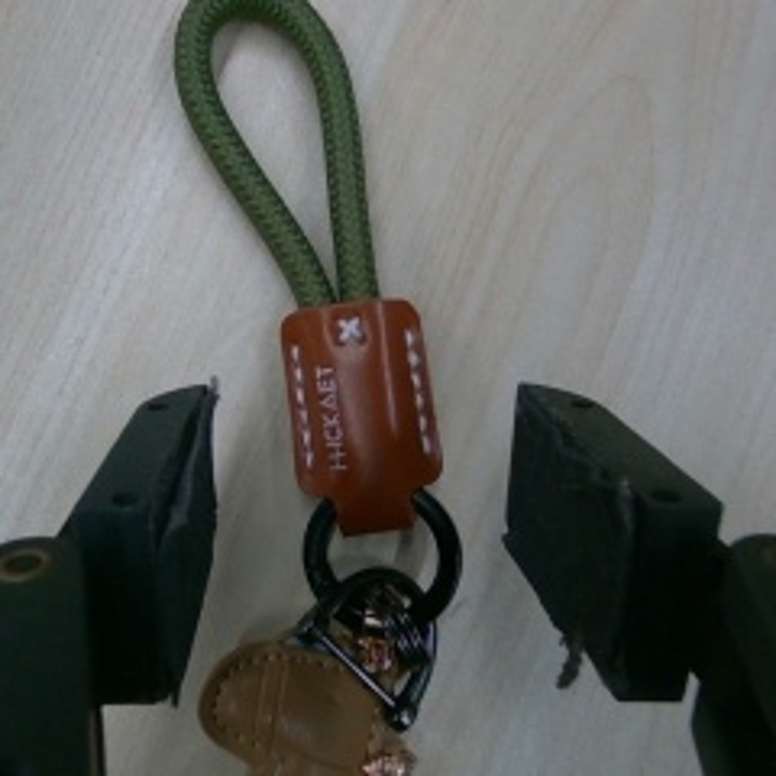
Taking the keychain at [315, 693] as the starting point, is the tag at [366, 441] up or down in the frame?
Up

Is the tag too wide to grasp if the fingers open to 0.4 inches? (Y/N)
Y

